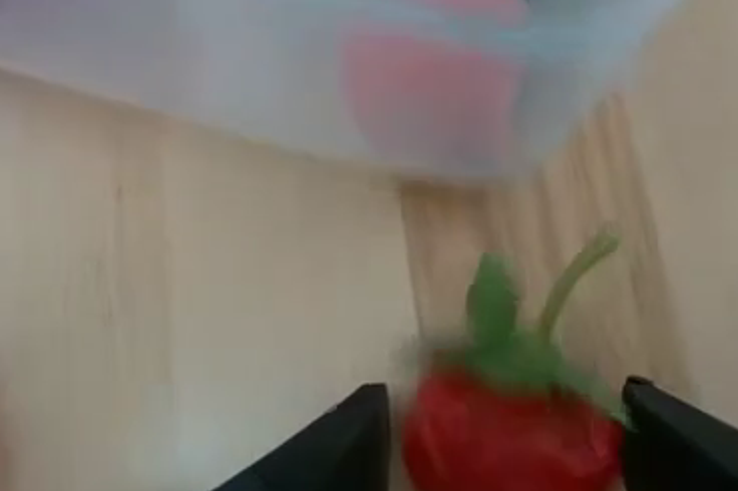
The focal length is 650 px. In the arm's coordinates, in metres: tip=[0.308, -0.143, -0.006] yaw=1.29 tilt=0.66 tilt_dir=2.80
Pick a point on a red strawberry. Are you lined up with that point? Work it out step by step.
Red strawberry: at (510, 449)
Where the gripper would land if it went straight down: (499, 413)
Gap right in the image ≈ 0.001 m
Gap up in the image ≈ -0.006 m
Image right, in the arm's axes = (cos(yaw), sin(yaw)) = (cos(1.29), sin(1.29)) = (0.277, 0.961)
Image up, in the arm's axes = (-sin(yaw), cos(yaw)) = (-0.961, 0.277)
Move = gap right · image right + gap up · image up = 0.001 · (0.277, 0.961) + (-0.006) · (-0.961, 0.277) = (0.006, -0.001) m
Target = tip + move = (0.308, -0.143) + (0.006, -0.001) = (0.314, -0.144) m
Distance to move = √(0.006² + (-0.001)²) = 0.006 m
Lined up (within 0.02 m)? 0.006 < 0.02, so yes
